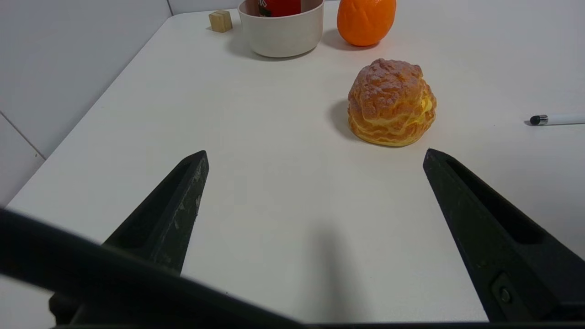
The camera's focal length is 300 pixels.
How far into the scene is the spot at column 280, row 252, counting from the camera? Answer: Somewhere near 19.3 cm.
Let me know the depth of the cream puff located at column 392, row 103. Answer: I'd estimate 22.3 cm.
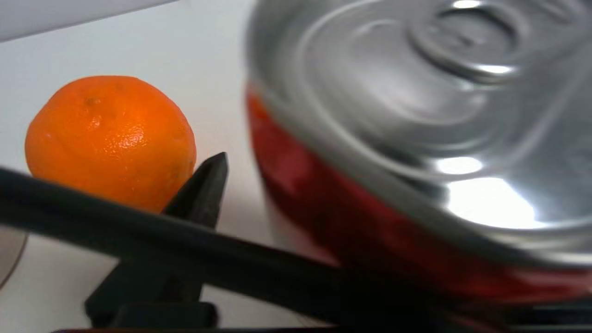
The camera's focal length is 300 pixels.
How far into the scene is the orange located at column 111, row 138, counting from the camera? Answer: Somewhere near 13.5 cm.
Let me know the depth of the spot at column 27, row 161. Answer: I'd estimate 13.4 cm.
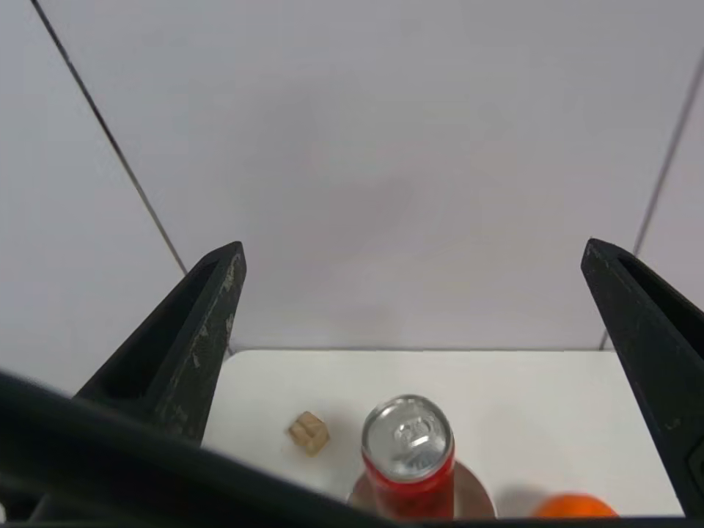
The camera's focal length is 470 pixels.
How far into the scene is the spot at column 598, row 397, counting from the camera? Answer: Somewhere near 43.6 cm.
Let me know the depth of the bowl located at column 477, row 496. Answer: I'd estimate 35.0 cm.
